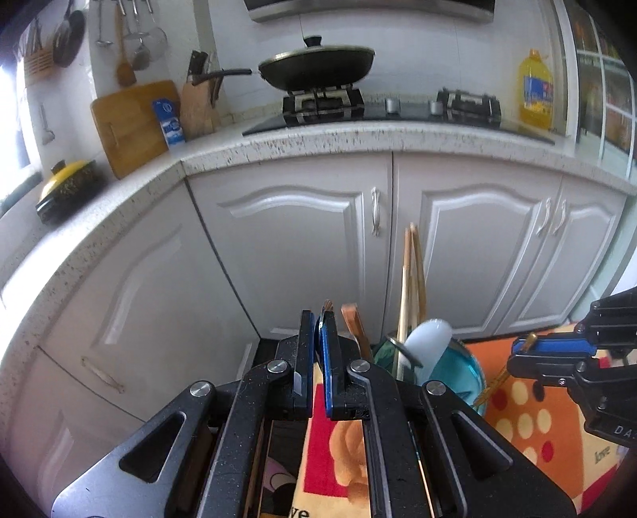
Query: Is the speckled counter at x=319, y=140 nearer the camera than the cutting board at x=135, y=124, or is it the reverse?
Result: the speckled counter
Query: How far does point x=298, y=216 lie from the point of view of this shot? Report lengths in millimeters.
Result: 524 mm
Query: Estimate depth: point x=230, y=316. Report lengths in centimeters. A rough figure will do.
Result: 71 cm
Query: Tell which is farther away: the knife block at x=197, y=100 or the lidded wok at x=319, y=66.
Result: the knife block
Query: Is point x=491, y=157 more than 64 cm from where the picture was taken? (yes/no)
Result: no
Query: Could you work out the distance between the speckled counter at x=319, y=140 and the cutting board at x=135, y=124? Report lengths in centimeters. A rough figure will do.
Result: 63 cm
